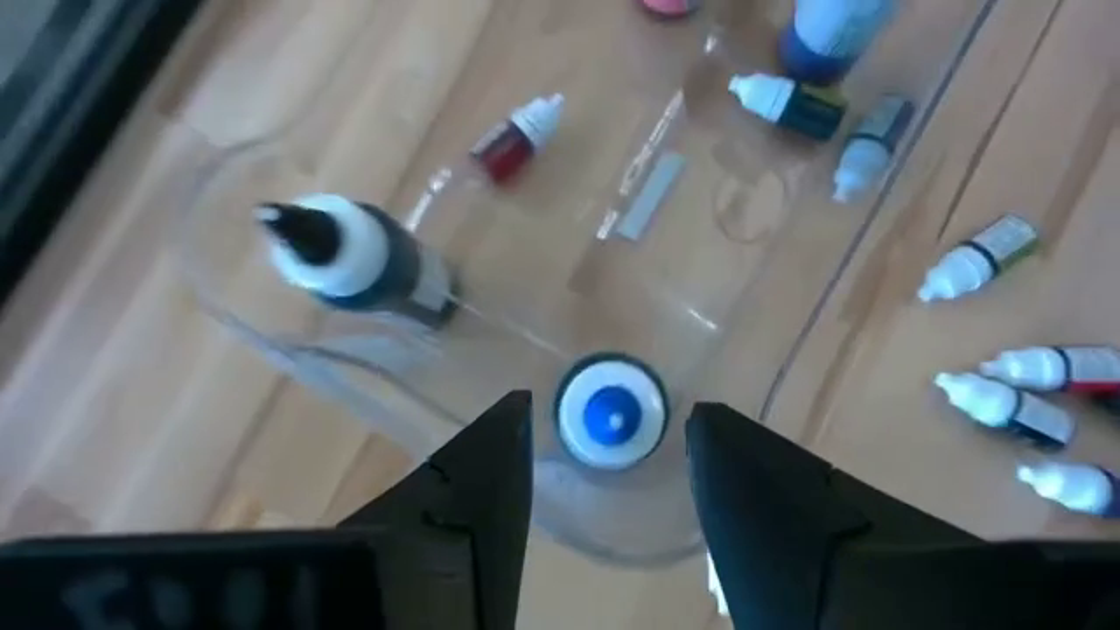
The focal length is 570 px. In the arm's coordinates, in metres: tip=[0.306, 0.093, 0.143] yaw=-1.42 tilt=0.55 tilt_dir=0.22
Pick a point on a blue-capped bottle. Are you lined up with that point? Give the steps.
Blue-capped bottle: pixel (611, 415)
Spot straight below the gripper: (604, 429)
Gap right in the image ≈ 0.003 m
Gap up in the image ≈ 0.006 m
Image right, in the arm's axes = (cos(yaw), sin(yaw)) = (cos(-1.42), sin(-1.42)) = (0.150, -0.989)
Image up, in the arm's axes = (-sin(yaw), cos(yaw)) = (0.989, 0.150)
Move = gap right · image right + gap up · image up = 0.003 · (0.150, -0.989) + 0.006 · (0.989, 0.150) = (0.006, -0.002) m
Goal = tip + move = (0.306, 0.093) + (0.006, -0.002) = (0.312, 0.091) m
Length of the move = √(0.006² + (-0.002)²) = 0.006 m
Lined up (within 0.02 m)? 0.006 < 0.02, so yes
